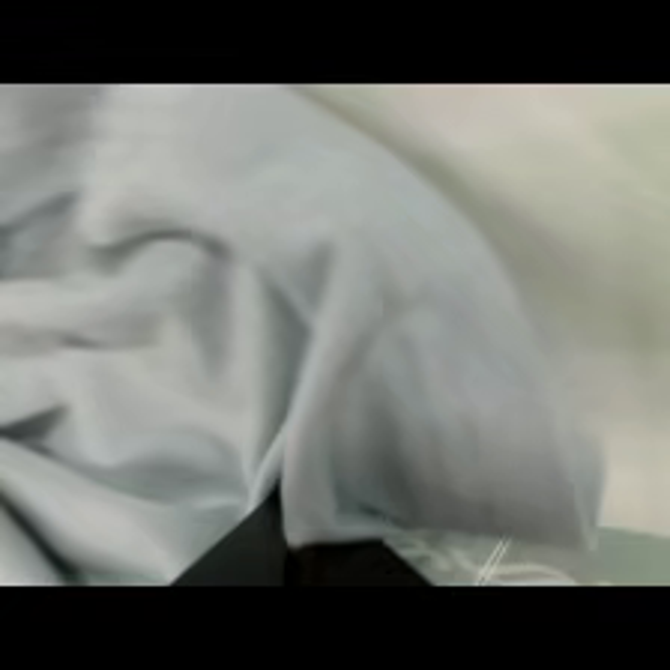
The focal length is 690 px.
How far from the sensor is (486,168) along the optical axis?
0.14m

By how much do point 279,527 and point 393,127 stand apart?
0.304ft

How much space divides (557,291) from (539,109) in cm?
3.5

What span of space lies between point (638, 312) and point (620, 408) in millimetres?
22

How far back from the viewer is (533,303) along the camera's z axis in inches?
5.61

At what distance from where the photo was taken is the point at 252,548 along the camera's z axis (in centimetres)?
14.8

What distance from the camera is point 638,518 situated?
15.2 centimetres

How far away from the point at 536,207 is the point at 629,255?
0.063 ft

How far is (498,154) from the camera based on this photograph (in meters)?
0.13

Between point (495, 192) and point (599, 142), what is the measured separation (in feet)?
0.07

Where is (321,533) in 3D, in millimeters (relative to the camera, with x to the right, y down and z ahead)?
(7, 38, 160)

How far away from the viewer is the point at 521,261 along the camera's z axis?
0.460ft

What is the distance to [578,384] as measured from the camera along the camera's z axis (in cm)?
14.5

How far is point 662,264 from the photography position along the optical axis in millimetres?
126

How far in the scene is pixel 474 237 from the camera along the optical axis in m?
0.14

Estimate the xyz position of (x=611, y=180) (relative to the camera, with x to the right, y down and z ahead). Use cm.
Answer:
(5.8, -3.5, 12.4)

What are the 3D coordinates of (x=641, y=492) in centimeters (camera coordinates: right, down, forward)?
(7.6, 2.6, 14.8)
